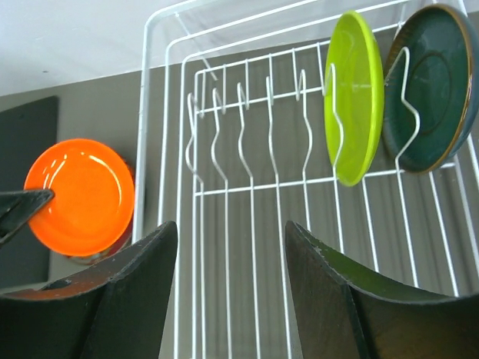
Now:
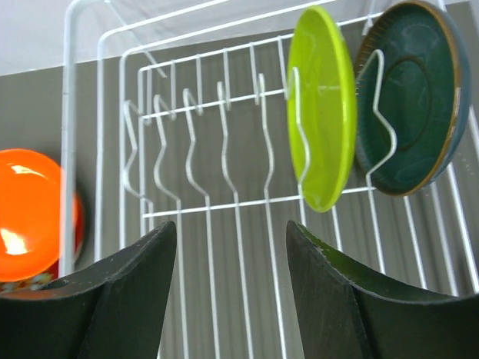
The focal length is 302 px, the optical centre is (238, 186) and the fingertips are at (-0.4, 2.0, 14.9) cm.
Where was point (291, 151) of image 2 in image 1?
[326, 139]
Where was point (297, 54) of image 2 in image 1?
[334, 53]
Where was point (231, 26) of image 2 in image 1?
[276, 35]
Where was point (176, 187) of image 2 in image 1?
[224, 170]
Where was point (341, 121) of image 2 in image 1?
[370, 108]
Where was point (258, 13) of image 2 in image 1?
[300, 23]
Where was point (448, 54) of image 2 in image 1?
[464, 47]
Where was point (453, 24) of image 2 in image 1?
[468, 23]
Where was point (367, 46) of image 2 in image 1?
[397, 47]
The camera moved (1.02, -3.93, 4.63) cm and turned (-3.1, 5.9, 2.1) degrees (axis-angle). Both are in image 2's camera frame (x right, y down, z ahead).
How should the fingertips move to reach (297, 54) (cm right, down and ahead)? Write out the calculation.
Match in image 1: (334, 53)
Lens distortion: small
Corrected for the turn = (334, 53) rotated by (3.1, -5.9, -2.1) degrees = (298, 34)
Parallax in y = 34 - 54 = -20 px
Pixels from centre = 34 - 186 = -152 px
Depth = (focal length * move down - pixels from centre * move ahead) / parallax = (302 * (-3.93) - (-152) * 4.63) / (-20) = (-1186.86 - (-703.76)) / (-20) = -483.1 / (-20) = 24.2 cm
Right of the camera = (x - centre x) * depth / focal length = (297 - 238) * 24.2 / 302 = 4.7 cm
Down from the camera = (y - centre y) * depth / focal length = (54 - 186) * 24.2 / 302 = -10.6 cm
From the fingertips = (right, down, depth) - fingertips = (4.7, -10.6, 24.2) - (-0.4, 2.0, 14.9) = (5.1, -12.6, 9.3) cm
If I closed now, would that point be between the fingertips? no
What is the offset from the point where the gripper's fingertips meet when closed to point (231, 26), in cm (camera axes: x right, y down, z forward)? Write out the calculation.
Match in image 1: (276, 35)
Lens distortion: small
Corrected for the turn = (276, 35) rotated by (3.1, -5.9, -2.1) degrees = (239, 14)
Parallax in y = 14 - 26 = -12 px
Pixels from centre = 14 - 186 = -172 px
Depth = (focal length * move down - pixels from centre * move ahead) / parallax = (302 * (-3.93) - (-172) * 4.63) / (-12) = (-1186.86 - (-796.36)) / (-12) = -390.5 / (-12) = 32.5 cm
Right of the camera = (x - centre x) * depth / focal length = (231 - 238) * 32.5 / 302 = -0.8 cm
Down from the camera = (y - centre y) * depth / focal length = (26 - 186) * 32.5 / 302 = -17.2 cm
From the fingertips = (right, down, depth) - fingertips = (-0.8, -17.2, 32.5) - (-0.4, 2.0, 14.9) = (-0.4, -19.2, 17.6) cm
If I closed now, would that point be between the fingertips? no
